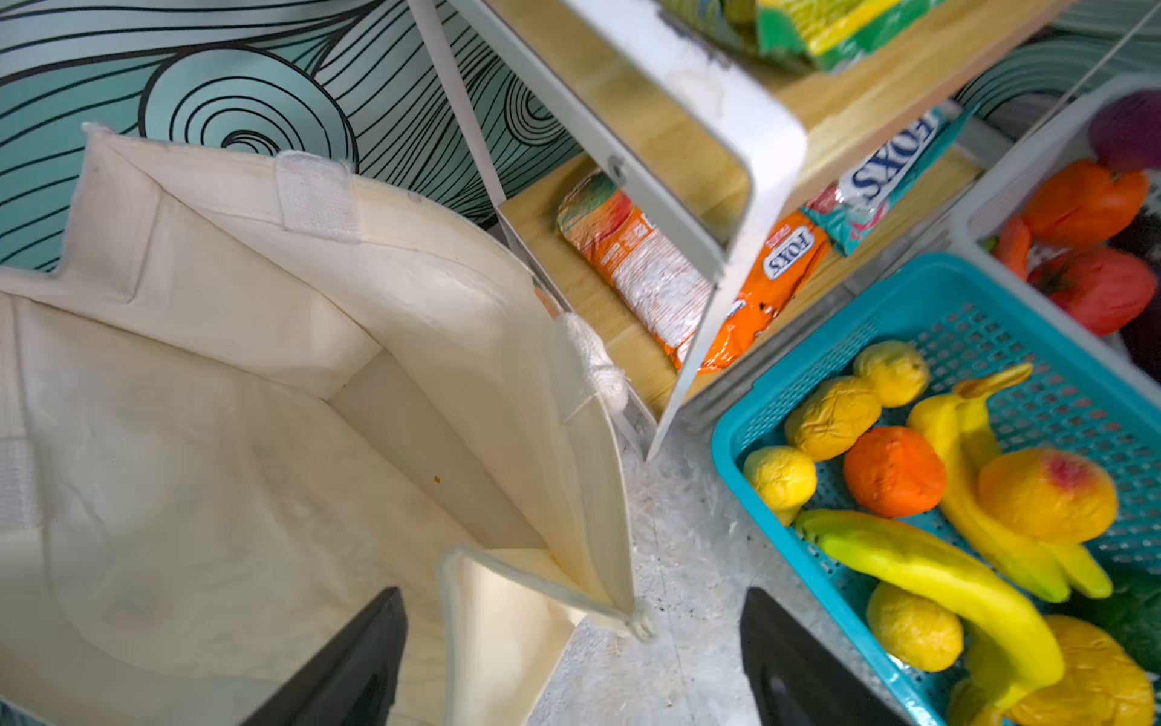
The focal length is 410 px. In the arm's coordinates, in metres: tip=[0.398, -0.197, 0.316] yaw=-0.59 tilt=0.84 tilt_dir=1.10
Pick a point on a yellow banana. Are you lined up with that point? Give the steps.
Yellow banana: at (884, 548)
Going straight down, the gripper lands at: (612, 554)
Gap right in the picture ≈ 0.194 m
Gap up in the picture ≈ 0.006 m
Picture right, in the arm's axes = (cos(yaw), sin(yaw)) = (cos(-0.59), sin(-0.59)) = (0.831, -0.556)
Picture up, in the arm's axes = (-sin(yaw), cos(yaw)) = (0.556, 0.831)
Move = gap right · picture right + gap up · picture up = 0.194 · (0.831, -0.556) + 0.006 · (0.556, 0.831) = (0.165, -0.103) m
New position = tip + move = (0.398, -0.197) + (0.165, -0.103) = (0.563, -0.300) m
Distance to move = √(0.165² + (-0.103)²) = 0.195 m
Lined up (within 0.02 m)? 0.195 ≥ 0.02, so no
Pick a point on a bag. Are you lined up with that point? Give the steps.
Bag: at (288, 313)
Going straight down, the gripper lands at: (612, 554)
Gap right in the picture ≈ -0.236 m
Gap up in the picture ≈ 0.165 m
Picture right, in the arm's axes = (cos(yaw), sin(yaw)) = (cos(-0.59), sin(-0.59)) = (0.831, -0.556)
Picture up, in the arm's axes = (-sin(yaw), cos(yaw)) = (0.556, 0.831)
Move = gap right · picture right + gap up · picture up = -0.236 · (0.831, -0.556) + 0.165 · (0.556, 0.831) = (-0.104, 0.268) m
New position = tip + move = (0.398, -0.197) + (-0.104, 0.268) = (0.294, 0.071) m
Distance to move = √((-0.104)² + 0.268²) = 0.287 m
Lined up (within 0.02 m)? 0.287 ≥ 0.02, so no
